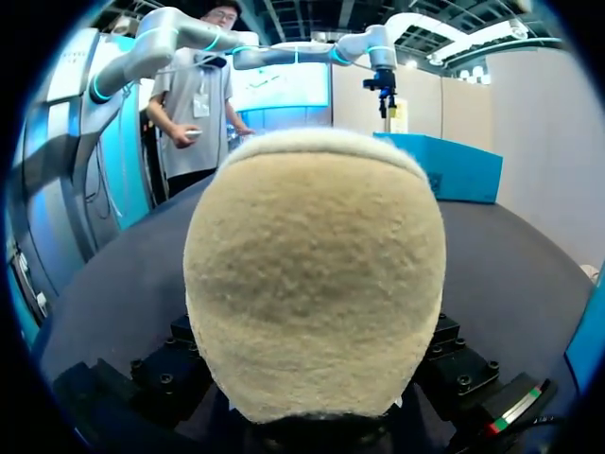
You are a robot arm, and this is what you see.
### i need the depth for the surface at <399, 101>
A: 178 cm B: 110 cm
A

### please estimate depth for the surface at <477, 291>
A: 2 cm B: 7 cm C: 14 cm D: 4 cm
C

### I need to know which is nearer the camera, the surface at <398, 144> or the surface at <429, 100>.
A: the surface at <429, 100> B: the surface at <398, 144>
B

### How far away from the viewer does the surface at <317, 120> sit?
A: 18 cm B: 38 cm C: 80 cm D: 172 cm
D

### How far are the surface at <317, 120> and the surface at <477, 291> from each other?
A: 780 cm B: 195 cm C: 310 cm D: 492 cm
B

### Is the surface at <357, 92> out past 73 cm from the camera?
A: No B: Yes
B

